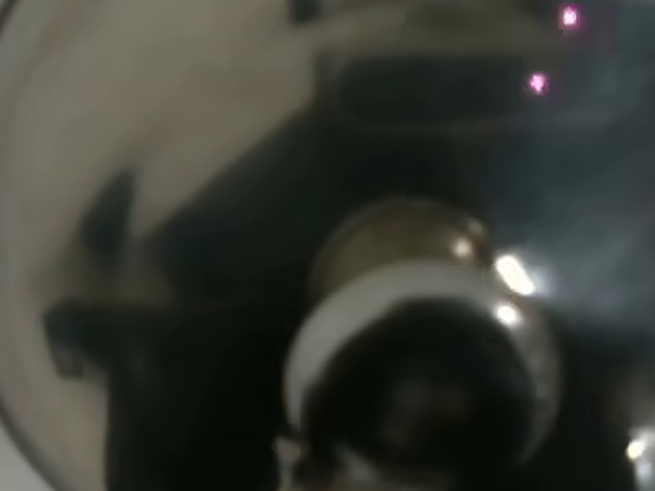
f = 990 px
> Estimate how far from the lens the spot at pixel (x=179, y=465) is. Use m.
0.099 m.
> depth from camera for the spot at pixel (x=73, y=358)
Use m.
0.102 m.
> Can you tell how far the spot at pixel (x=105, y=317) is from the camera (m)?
0.101 m.
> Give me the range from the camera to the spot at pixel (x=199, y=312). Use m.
0.099 m.
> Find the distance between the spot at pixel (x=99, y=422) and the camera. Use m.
0.102 m.
